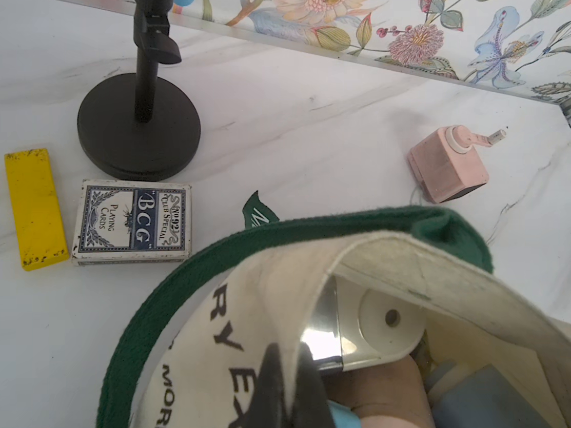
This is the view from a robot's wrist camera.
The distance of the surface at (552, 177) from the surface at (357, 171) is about 15.8 inches.
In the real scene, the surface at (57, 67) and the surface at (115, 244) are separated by 7.2 inches, point to point.
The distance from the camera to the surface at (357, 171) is 16.7 inches.
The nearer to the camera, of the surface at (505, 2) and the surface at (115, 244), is the surface at (115, 244).
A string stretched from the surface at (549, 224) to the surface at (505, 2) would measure 12.6 inches.
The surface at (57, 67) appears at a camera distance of 12.9 inches.
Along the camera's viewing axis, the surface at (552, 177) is 22.9 inches out.
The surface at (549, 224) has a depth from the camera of 21.0 inches.
